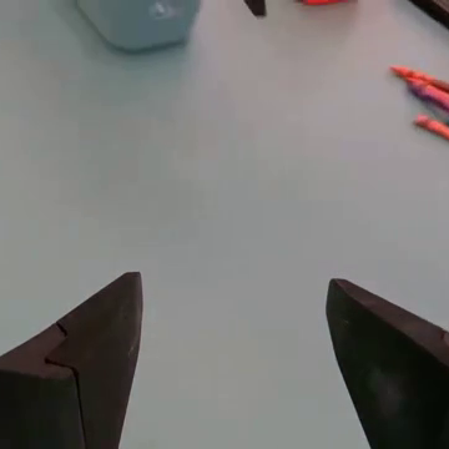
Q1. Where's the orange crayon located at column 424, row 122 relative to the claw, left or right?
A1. right

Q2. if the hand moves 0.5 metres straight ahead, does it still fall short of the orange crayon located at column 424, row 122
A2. no

